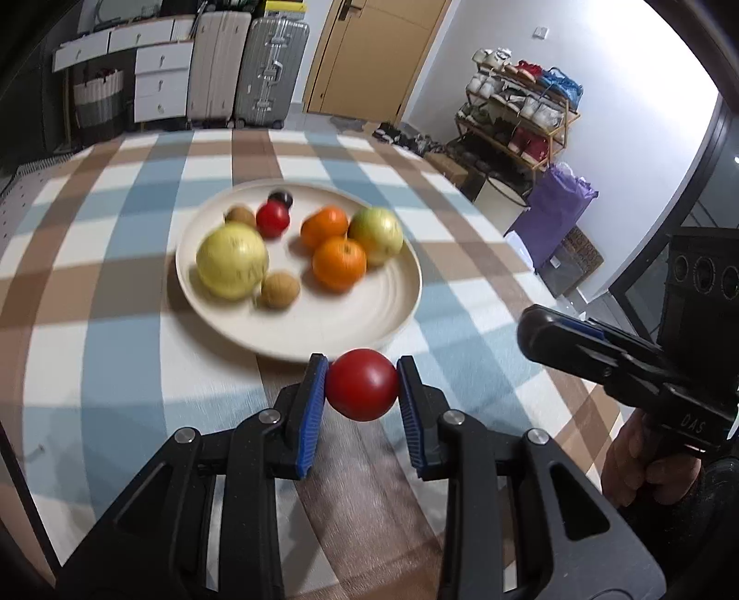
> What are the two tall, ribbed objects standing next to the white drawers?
Suitcases.
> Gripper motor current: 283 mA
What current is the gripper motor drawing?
The gripper motor is drawing 283 mA.
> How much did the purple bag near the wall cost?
I can't tell the purple bag's price from a photo.
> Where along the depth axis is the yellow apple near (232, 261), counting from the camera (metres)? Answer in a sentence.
From the viewpoint of this photo, the yellow apple near (232, 261) is 0.174 meters away.
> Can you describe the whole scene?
A black gripper holds a small, shiny red ball-shaped item over a table with a checked cloth, where a pale plate holds several round, fruit-like items. A hand holding another black device reaches in from the right. Behind the table are suitcases, white drawers, a door and a rack full of shoes.
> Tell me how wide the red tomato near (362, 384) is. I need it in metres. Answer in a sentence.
The red tomato near (362, 384) is approximately 0.031 meters in width.
